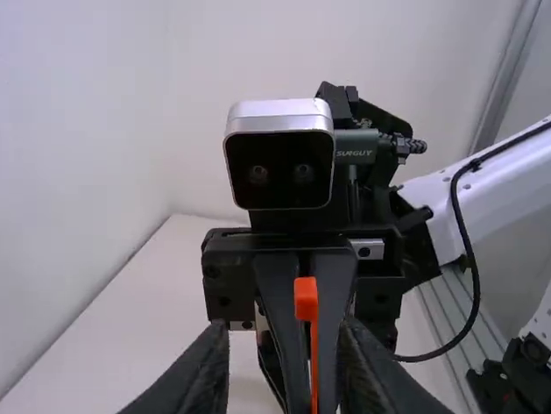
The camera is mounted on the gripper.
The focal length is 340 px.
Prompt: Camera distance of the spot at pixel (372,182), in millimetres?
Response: approximately 246mm

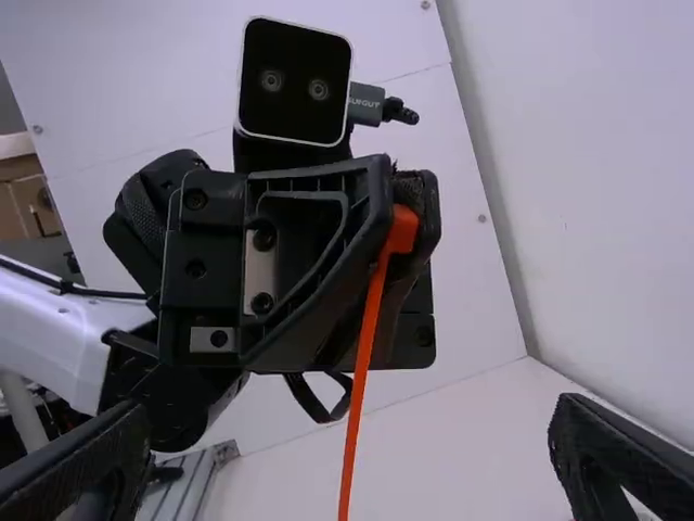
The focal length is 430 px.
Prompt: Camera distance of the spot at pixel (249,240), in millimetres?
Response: approximately 135mm

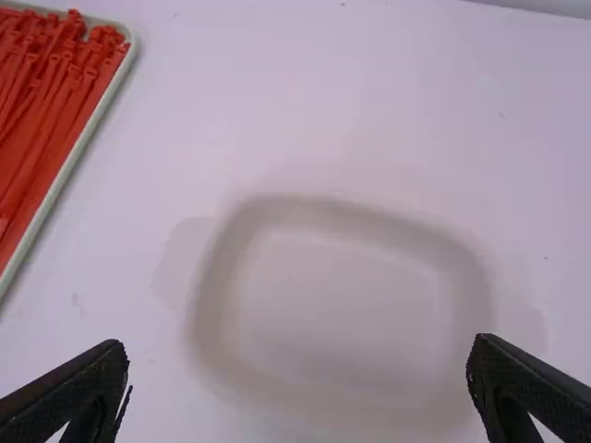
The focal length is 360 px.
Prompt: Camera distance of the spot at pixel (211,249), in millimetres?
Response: approximately 234mm

